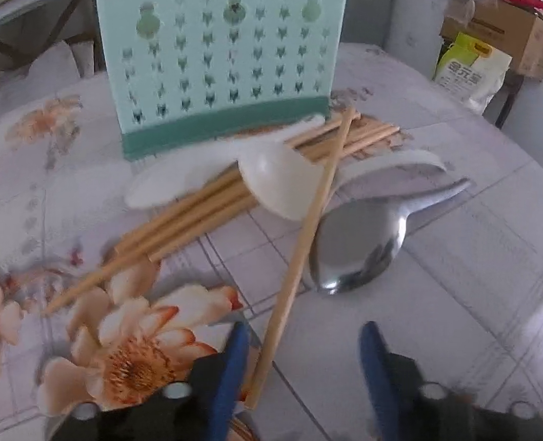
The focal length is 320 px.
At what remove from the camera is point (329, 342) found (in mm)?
127

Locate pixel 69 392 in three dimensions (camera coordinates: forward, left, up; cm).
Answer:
(10.4, 9.2, -7.2)

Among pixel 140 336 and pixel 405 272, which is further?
pixel 405 272

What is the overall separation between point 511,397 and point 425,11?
1994mm

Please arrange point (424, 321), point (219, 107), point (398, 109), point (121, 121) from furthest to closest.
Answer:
1. point (398, 109)
2. point (219, 107)
3. point (121, 121)
4. point (424, 321)

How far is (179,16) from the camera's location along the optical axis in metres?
0.17

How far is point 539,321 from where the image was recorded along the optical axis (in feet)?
0.41

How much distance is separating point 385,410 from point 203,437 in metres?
0.05

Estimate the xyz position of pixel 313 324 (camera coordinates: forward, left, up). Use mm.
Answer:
(133, -18, -46)

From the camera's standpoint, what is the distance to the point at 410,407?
0.06 meters

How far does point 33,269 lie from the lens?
5.93 inches

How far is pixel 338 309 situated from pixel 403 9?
207.8 cm

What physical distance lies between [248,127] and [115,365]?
0.656 ft

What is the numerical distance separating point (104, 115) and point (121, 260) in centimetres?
21.2

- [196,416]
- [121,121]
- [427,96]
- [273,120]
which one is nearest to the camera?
[196,416]

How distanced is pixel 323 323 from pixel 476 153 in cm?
24.4

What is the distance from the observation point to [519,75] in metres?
0.94

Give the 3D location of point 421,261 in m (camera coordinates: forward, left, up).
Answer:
(0.159, -0.082, -0.022)

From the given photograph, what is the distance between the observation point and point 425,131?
0.907 ft

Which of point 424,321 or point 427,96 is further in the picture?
point 427,96

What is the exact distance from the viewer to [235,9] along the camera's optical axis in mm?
180

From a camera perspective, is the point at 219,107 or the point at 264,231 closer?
the point at 264,231

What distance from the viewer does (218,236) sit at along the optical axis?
0.17 metres
